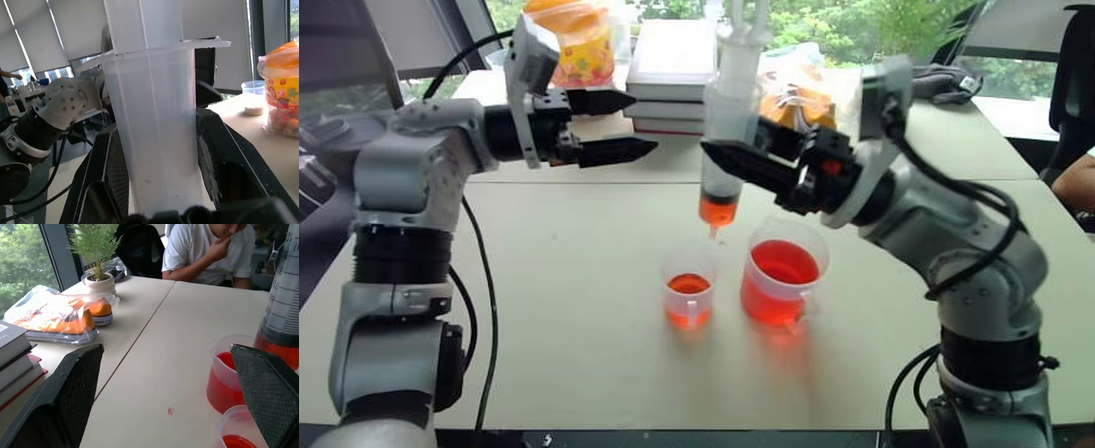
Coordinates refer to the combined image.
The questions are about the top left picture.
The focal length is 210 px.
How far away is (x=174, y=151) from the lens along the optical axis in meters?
0.082

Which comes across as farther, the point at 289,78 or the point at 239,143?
the point at 289,78

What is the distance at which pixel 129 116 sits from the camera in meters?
0.077

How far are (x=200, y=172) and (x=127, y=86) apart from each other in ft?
0.161

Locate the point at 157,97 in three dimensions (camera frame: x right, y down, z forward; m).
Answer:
(0.003, -0.005, 0.074)

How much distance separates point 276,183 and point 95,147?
59 mm

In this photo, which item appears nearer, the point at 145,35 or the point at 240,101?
the point at 145,35

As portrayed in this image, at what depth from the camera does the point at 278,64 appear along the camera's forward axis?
44.7 centimetres

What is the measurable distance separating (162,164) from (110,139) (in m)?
0.023

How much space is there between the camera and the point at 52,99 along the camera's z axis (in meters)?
0.270

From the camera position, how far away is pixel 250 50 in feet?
2.857

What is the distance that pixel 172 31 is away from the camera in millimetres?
70

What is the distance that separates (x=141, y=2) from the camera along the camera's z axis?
6.5cm

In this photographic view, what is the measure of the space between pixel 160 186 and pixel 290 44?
52.2 centimetres

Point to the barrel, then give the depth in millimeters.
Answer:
(153, 127), 78 millimeters

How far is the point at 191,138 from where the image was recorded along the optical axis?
0.083m

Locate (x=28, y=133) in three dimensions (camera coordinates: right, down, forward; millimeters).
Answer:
(-160, 29, 269)

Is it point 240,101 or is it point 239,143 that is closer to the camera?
point 239,143
